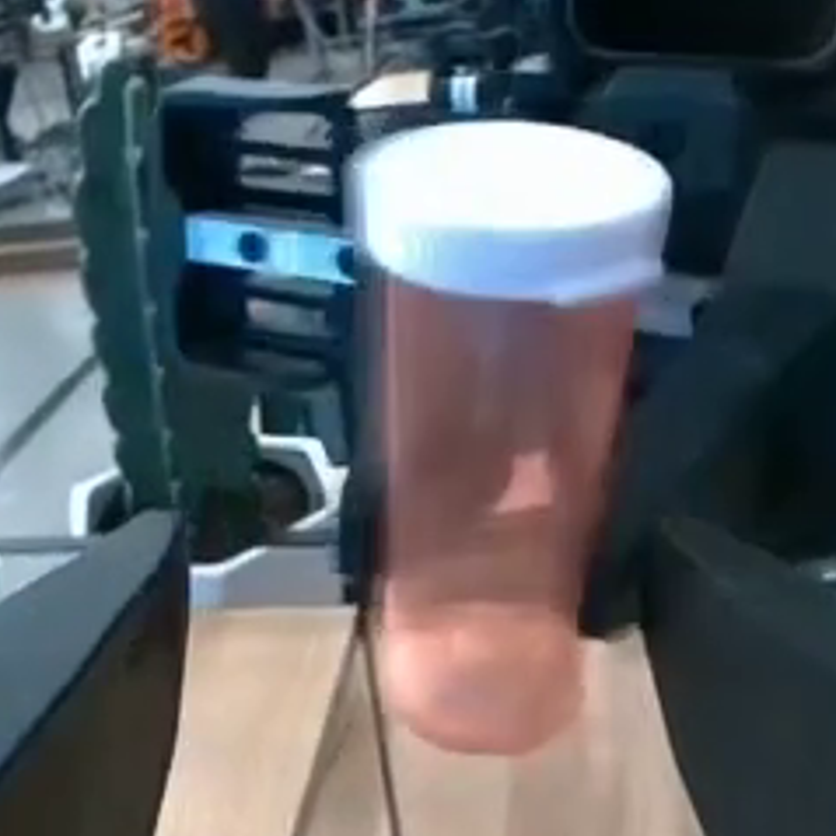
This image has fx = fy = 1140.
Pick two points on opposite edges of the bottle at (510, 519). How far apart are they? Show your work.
Actual size ≈ 6.9 cm
Endpoints: (510, 124), (510, 753)
Size in the image = 753 - 124 = 629 px
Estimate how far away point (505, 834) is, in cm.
50.6
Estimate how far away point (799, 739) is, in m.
0.079
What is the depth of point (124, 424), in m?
0.514
